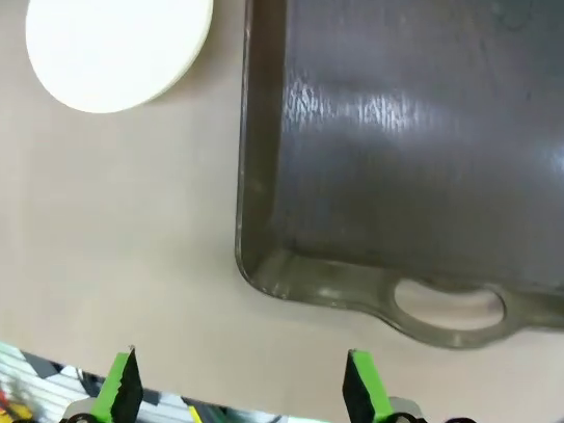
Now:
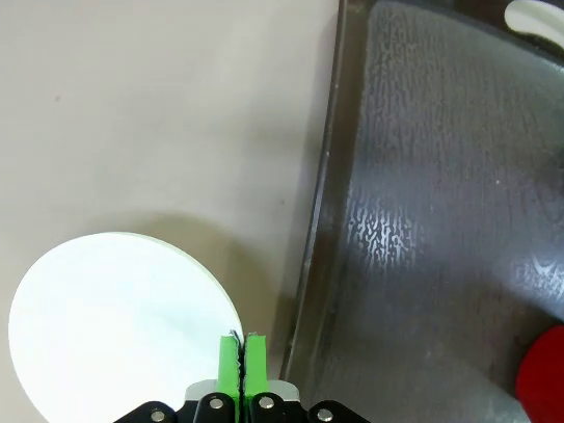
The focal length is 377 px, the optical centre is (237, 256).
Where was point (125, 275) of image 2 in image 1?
out of view
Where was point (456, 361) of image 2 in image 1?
[440, 34]
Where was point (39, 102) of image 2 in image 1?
out of view
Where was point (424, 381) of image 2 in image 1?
[410, 54]
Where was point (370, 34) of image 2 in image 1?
out of view
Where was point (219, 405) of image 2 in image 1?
on the gripper
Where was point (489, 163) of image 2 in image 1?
out of view
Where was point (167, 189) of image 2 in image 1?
out of view
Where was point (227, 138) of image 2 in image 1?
out of view
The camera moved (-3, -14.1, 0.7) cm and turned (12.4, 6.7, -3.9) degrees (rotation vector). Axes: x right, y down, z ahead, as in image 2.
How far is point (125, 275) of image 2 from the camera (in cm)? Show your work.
In image 1: out of view, so can't triangulate
Depth by eye: about 16.6 cm
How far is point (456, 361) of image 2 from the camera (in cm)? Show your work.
In image 1: (440, 34)
Lens distortion: too large to triangulate
Depth by eye: about 19.3 cm
